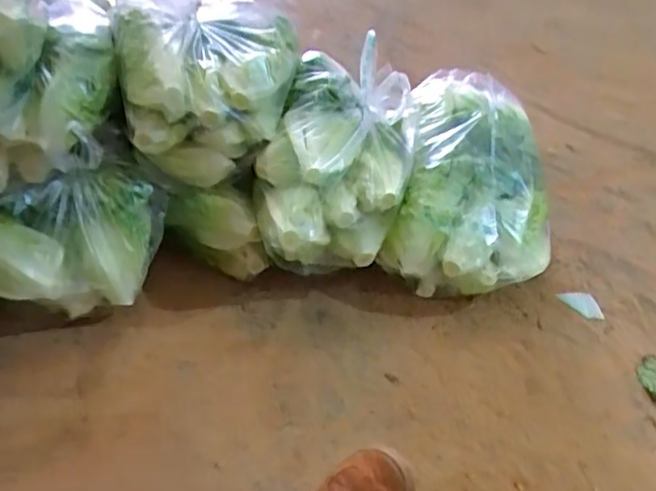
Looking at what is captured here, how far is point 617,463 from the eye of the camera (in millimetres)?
845

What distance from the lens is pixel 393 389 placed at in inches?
35.49

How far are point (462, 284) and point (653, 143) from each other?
79.3 centimetres

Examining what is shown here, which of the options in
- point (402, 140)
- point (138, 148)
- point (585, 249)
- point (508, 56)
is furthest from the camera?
point (508, 56)

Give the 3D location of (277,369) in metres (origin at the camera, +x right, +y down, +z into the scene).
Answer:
(-0.075, 0.183, 0.912)

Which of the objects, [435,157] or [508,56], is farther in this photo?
[508,56]

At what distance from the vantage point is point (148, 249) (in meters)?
0.899

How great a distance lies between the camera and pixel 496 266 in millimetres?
946

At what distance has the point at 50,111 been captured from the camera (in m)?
0.805

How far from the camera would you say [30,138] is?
805 mm

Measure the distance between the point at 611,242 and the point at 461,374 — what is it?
408 mm

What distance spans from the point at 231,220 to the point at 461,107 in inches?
17.65

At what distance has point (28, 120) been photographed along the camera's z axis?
79.8 cm

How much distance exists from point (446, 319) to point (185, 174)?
471 mm

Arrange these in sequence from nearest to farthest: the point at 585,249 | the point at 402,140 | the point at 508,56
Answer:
the point at 402,140
the point at 585,249
the point at 508,56

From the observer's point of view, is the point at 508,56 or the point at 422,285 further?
the point at 508,56

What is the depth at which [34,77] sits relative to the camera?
788 mm

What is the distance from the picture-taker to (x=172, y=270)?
0.981 m

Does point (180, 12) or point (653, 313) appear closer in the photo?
point (180, 12)

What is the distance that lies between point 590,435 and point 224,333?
546mm

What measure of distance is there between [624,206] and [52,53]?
100.4 cm

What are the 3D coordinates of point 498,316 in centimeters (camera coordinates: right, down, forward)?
(28.0, 11.7, 101.1)

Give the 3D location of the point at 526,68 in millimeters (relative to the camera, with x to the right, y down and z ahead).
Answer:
(496, -444, 1543)
